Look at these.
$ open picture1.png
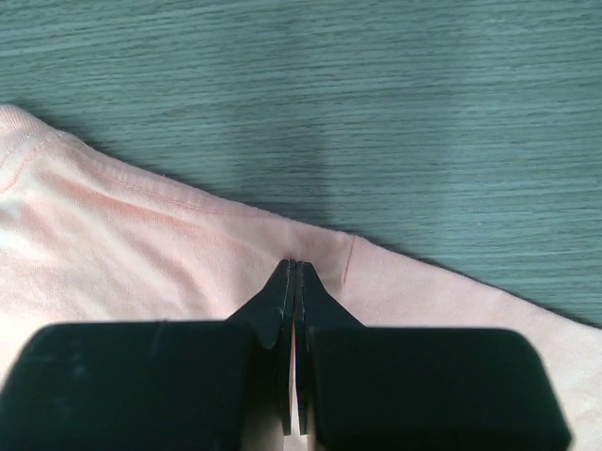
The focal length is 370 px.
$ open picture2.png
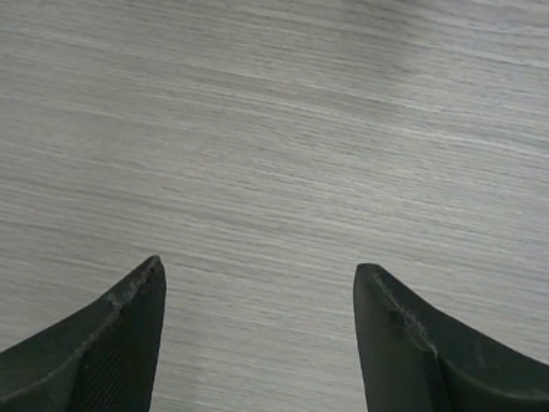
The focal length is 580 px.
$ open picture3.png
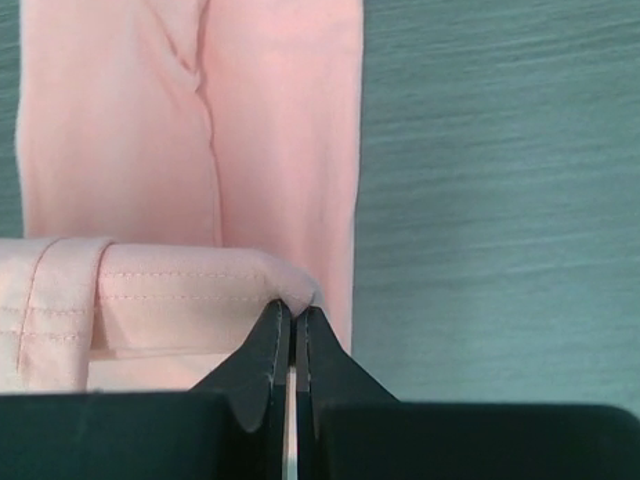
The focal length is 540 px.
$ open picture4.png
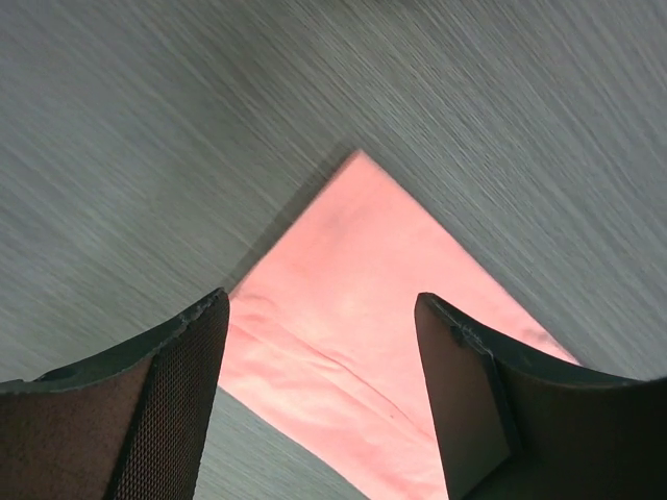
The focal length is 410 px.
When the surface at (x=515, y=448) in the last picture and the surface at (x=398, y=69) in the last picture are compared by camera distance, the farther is the surface at (x=398, y=69) in the last picture.
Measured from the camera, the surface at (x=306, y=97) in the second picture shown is 24.3 centimetres away.
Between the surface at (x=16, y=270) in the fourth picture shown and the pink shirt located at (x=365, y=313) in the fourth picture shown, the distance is 21.5 centimetres.
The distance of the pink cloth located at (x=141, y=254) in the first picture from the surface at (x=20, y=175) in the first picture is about 5.7 centimetres.
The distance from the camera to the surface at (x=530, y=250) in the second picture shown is 26.5 centimetres.
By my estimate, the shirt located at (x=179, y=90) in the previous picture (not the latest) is 30.7 centimetres from the camera.
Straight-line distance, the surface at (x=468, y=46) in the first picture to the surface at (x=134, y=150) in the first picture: 13.5 centimetres.
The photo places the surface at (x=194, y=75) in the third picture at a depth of 30.5 centimetres.
